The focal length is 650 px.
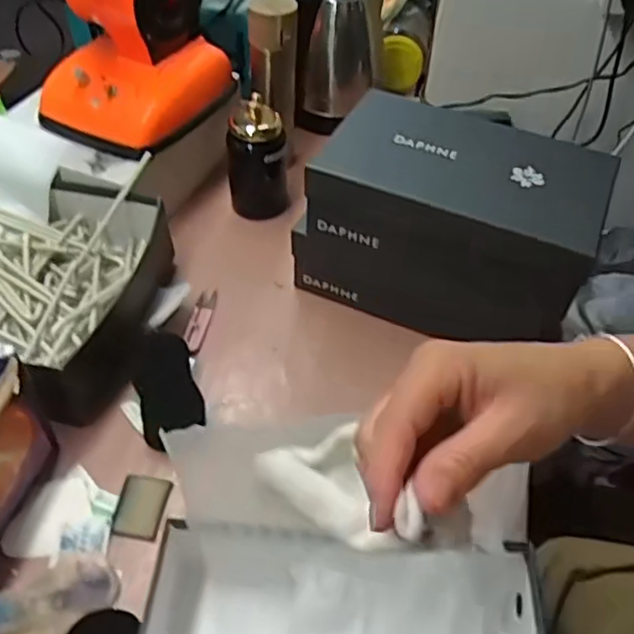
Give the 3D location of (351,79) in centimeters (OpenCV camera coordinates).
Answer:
(5.4, -37.0, 101.6)

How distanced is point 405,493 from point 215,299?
57.8 centimetres

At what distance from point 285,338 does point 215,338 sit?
0.081 meters

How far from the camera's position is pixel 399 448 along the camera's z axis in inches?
10.25

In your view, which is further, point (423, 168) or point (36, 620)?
point (423, 168)

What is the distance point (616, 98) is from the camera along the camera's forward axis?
3.094ft

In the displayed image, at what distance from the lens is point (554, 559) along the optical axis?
590mm

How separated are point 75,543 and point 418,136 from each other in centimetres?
52.1

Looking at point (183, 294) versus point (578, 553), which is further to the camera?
point (183, 294)

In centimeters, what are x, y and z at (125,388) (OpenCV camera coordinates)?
(-20.3, 7.6, 70.0)

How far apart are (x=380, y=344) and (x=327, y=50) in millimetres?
448

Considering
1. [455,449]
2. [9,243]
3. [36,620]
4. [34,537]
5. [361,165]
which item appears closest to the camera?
[455,449]

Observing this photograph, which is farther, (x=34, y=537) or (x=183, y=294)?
(x=183, y=294)

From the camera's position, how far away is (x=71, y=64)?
0.783 metres

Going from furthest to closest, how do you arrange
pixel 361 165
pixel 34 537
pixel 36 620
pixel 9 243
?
1. pixel 9 243
2. pixel 361 165
3. pixel 34 537
4. pixel 36 620

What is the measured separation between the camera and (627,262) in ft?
3.598

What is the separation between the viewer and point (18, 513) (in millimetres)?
620

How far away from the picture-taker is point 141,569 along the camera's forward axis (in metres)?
0.591

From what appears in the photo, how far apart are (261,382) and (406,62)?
2.125 ft

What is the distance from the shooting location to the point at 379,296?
0.755 meters

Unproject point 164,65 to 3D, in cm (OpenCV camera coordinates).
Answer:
(-19.8, -32.7, 85.3)

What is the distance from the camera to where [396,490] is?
0.256 meters

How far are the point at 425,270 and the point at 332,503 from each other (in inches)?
15.91
